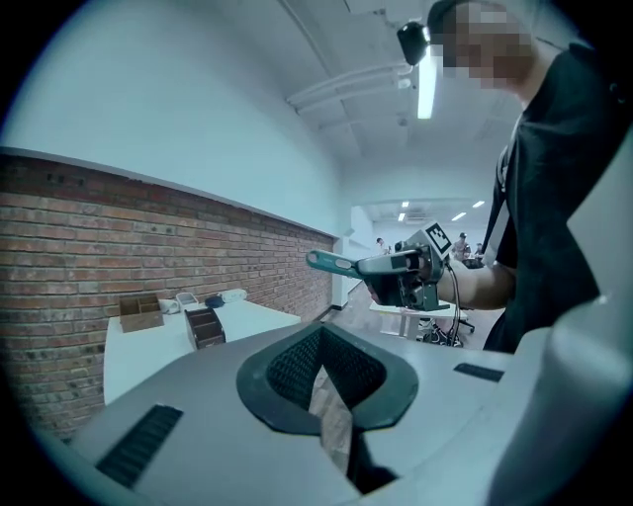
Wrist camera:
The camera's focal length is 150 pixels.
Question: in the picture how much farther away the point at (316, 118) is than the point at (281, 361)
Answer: 1.64 m

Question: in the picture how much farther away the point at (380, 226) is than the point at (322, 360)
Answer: 4.95 m

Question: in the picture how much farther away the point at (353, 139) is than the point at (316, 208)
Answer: 0.32 m

